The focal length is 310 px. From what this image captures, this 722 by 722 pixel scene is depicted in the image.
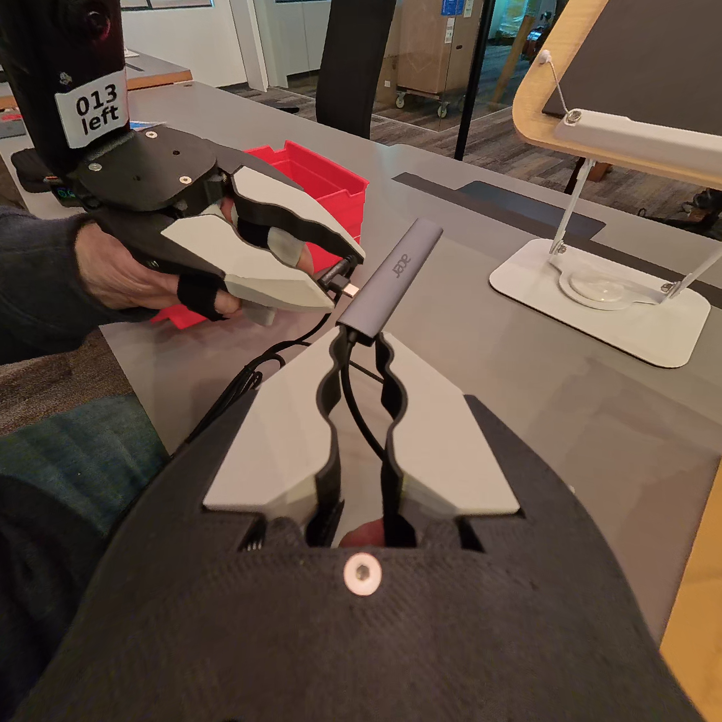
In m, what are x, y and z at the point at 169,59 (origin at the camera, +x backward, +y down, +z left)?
(-3.650, -3.533, 2.244)

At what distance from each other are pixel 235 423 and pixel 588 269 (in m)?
0.50

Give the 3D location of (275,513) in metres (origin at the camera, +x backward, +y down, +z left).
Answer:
(-0.063, 0.031, 0.017)

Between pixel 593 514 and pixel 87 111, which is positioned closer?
pixel 87 111

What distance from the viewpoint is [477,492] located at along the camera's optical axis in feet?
0.22

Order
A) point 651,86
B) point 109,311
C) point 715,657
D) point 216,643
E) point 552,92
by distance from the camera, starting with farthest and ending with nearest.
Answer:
point 552,92 → point 651,86 → point 109,311 → point 715,657 → point 216,643

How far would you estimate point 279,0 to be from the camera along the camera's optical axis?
12.715ft

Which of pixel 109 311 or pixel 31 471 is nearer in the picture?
pixel 109 311

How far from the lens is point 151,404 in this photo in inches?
11.92

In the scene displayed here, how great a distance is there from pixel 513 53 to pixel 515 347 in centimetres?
449.1

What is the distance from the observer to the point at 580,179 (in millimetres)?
328

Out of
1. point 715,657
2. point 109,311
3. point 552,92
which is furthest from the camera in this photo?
point 552,92

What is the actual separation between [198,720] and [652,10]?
0.50 metres

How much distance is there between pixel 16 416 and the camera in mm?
1092

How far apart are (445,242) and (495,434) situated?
0.47m

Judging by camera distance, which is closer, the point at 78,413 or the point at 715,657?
the point at 715,657

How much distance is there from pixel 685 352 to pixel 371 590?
1.467ft

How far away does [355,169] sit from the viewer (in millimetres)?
688

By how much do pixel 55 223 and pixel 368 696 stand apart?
11.24 inches

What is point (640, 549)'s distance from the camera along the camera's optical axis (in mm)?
219

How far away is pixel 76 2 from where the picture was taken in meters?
0.12

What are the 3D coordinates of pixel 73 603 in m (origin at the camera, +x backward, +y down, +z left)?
(-0.198, 0.157, 0.185)

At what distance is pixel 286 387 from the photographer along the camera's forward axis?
0.316ft
